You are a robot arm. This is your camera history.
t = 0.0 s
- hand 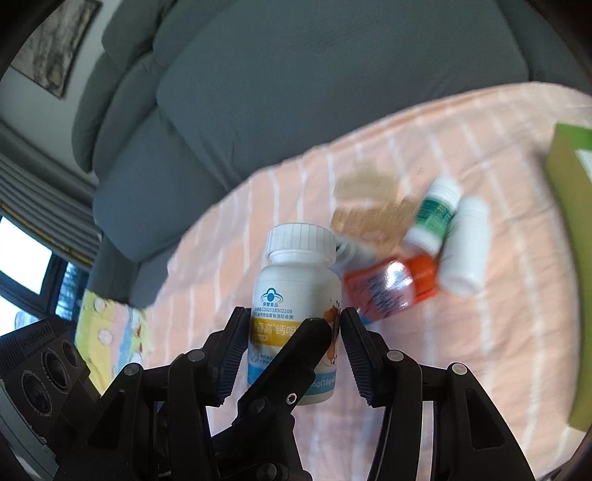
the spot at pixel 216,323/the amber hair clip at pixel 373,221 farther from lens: spot at pixel 216,323
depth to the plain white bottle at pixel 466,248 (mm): 138
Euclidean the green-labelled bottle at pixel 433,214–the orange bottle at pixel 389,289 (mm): 79
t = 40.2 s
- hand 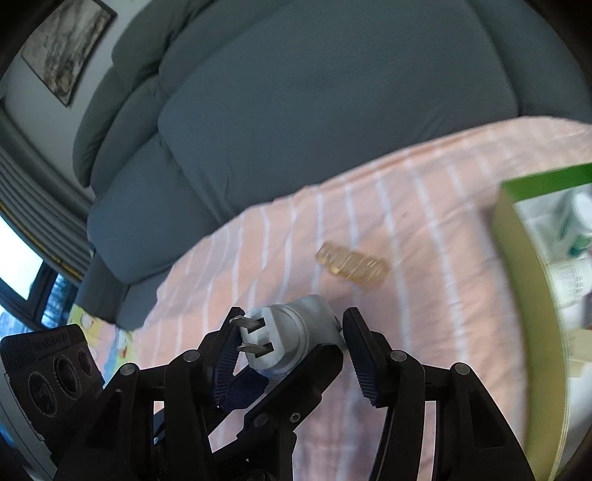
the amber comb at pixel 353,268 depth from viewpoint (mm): 232
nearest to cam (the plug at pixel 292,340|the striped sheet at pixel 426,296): plug
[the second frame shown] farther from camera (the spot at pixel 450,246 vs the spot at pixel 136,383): spot at pixel 450,246
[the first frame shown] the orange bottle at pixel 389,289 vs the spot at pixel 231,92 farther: spot at pixel 231,92
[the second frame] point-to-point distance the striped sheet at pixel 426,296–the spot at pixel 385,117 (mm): 239
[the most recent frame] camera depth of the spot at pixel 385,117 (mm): 258
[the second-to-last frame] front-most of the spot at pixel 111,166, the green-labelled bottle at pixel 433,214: green-labelled bottle at pixel 433,214
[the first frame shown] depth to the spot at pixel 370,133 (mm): 291
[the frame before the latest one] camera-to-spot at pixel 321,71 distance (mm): 234
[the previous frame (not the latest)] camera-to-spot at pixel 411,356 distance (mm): 165
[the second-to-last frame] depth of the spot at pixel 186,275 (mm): 407
